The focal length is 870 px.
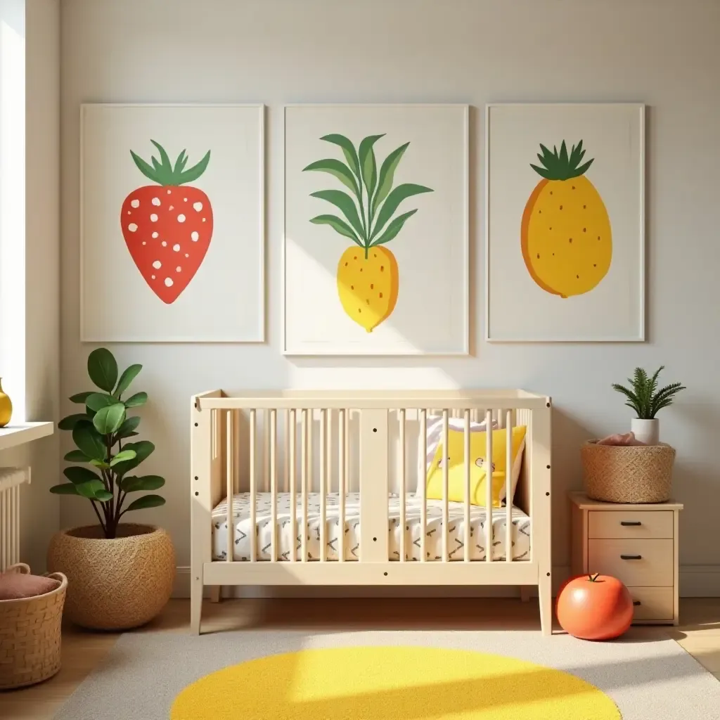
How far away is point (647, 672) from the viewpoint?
8.31ft

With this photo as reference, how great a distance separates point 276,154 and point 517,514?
165 centimetres

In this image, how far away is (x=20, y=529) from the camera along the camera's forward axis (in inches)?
123

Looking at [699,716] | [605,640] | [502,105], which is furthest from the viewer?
[502,105]

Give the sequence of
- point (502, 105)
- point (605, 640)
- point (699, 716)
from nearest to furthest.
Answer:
point (699, 716), point (605, 640), point (502, 105)

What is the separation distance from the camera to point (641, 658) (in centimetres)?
266

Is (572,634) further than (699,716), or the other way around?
(572,634)

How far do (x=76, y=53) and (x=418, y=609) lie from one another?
2.52m

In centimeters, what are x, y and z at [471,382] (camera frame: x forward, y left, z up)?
(345, -44, -9)

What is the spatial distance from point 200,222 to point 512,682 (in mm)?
2035

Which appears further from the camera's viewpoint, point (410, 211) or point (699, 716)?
point (410, 211)

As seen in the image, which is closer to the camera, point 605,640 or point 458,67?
point 605,640

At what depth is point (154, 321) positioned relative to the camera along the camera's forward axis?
135 inches

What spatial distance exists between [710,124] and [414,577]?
211cm

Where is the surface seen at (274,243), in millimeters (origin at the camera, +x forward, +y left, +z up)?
(3443, 337, 459)

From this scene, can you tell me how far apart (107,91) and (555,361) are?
6.76 ft

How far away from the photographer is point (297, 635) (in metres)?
2.88

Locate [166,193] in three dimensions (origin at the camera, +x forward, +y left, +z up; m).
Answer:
(3.42, 0.76, 0.65)

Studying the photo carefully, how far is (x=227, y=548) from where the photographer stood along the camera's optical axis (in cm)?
286

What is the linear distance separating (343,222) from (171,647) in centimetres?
168

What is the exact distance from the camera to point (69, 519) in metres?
3.46

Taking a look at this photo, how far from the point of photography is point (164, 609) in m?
3.22

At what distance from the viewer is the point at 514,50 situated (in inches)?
135
